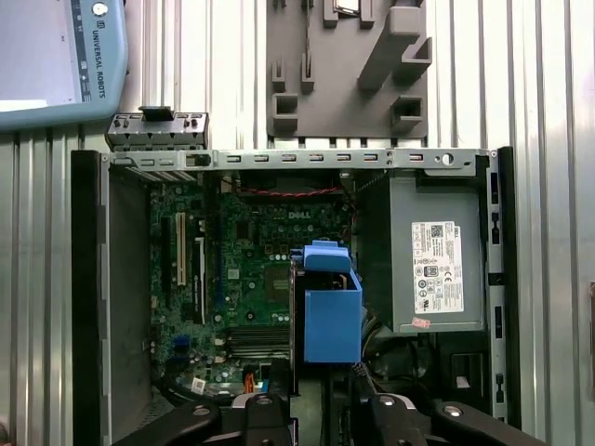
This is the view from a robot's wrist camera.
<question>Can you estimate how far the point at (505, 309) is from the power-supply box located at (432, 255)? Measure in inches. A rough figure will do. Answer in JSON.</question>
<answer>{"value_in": 3}</answer>
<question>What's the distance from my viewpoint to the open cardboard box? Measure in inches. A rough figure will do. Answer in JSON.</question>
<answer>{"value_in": null}</answer>
